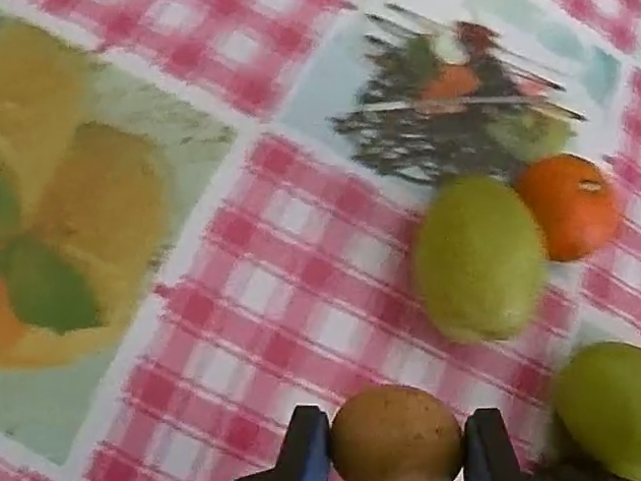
1. Suppose a toss meant for the brown fruit near (x=397, y=441) hit the small orange near (x=567, y=193) instead. Did it go wide to the left or right of the target, as seen by the camera?
right
2. If the gripper traveled in a straight line from the camera to each object, which trip would be longer, the green fruit near (x=476, y=253) or the brown fruit near (x=397, y=441)?
the green fruit
3. After releasing the small orange near (x=567, y=193), which way in the camera image should the wrist move to get to the brown fruit near (x=397, y=441), left or right?
left
4. In a depth map coloured red for near and blue for far, would the brown fruit near (x=397, y=441) be redder than the small orange near (x=567, y=193)?
yes
